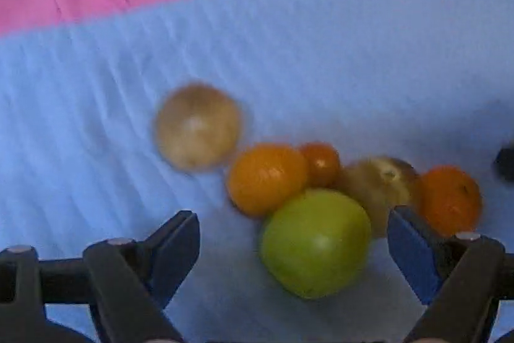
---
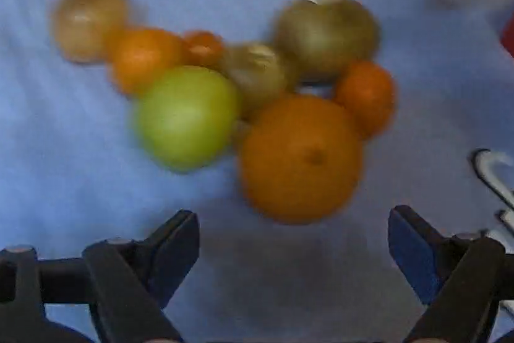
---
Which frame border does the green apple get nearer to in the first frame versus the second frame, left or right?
right
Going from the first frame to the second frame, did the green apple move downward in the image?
no
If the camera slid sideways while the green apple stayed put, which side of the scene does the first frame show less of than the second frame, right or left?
right
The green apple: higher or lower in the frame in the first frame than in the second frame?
lower
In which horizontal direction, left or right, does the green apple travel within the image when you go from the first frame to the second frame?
left
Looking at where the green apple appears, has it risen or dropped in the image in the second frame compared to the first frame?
risen
